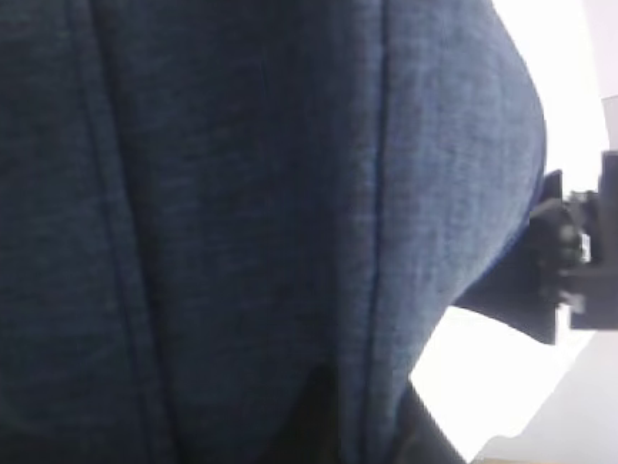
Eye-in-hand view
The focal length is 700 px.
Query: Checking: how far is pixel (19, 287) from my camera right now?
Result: Around 12.5 centimetres.
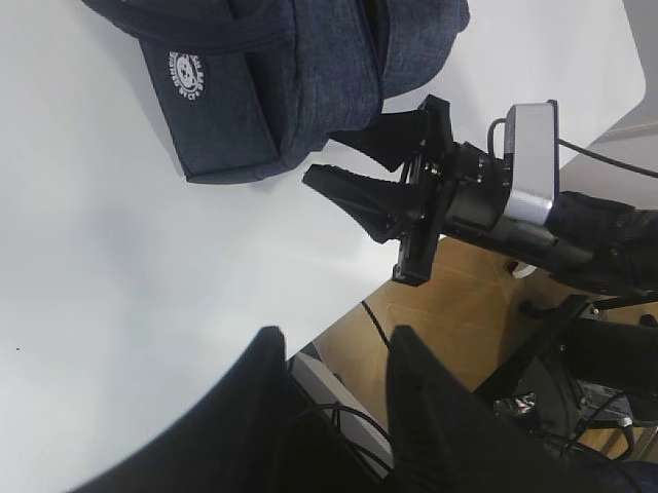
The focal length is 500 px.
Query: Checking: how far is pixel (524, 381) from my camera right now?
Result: Around 55.4 centimetres.
